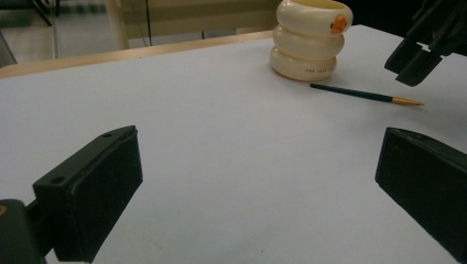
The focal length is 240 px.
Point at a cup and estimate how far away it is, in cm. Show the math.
Pixel: (312, 37)
Edges: (273, 33), (342, 45)
Span in the image = √((342 - 273)² + (45 - 33)²) = 70 px
Actual span ≈ 9.8 cm
Distance = focal length · actual span / span in the image = 240 · 9.8 / 70 = 33.6 cm
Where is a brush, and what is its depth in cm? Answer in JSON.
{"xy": [364, 95], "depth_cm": 33.0}
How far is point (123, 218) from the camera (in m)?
0.169
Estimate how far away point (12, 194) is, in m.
0.177
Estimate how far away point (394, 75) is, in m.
0.398
